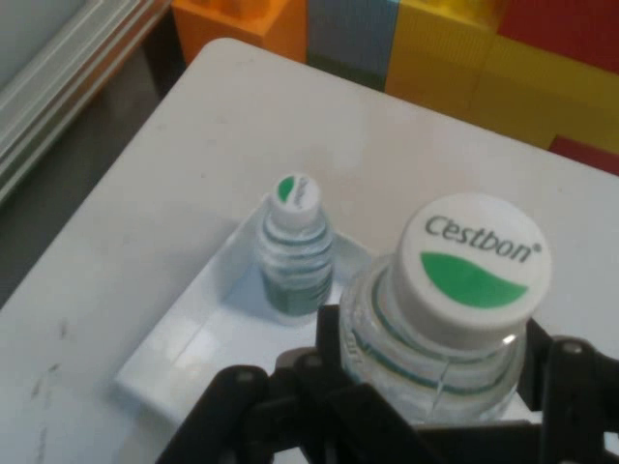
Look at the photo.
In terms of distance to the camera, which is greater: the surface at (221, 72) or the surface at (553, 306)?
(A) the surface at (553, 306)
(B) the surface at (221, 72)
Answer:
B
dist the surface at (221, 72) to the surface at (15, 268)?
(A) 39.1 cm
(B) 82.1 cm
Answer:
A
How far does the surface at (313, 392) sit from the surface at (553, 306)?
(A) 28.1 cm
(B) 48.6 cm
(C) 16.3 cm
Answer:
B
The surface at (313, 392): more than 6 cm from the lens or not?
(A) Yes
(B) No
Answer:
A
